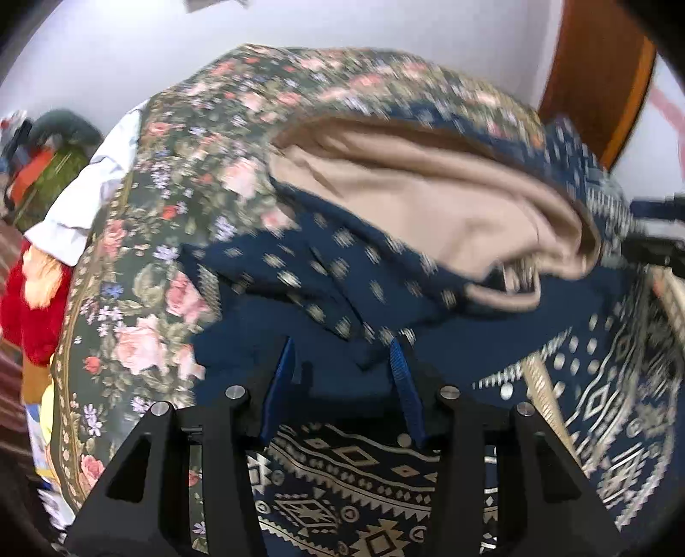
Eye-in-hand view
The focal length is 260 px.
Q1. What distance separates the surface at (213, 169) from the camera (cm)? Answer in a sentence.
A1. The distance from the camera to the surface at (213, 169) is 26.9 centimetres.

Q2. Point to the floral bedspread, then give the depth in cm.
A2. (141, 240), 23.8 centimetres

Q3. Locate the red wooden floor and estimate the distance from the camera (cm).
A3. I can't answer that: there isn't a red wooden floor in the photo.

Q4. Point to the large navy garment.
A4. (334, 300)

